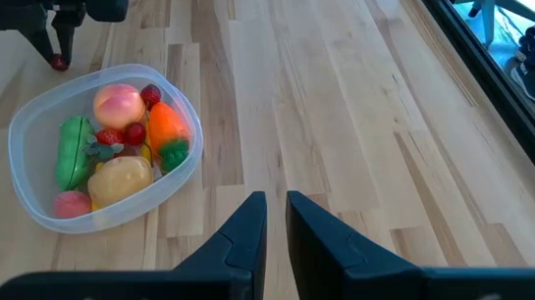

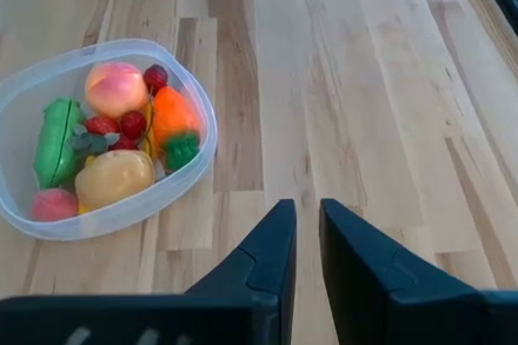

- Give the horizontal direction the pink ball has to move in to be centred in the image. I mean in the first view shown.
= right
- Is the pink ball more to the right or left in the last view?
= left
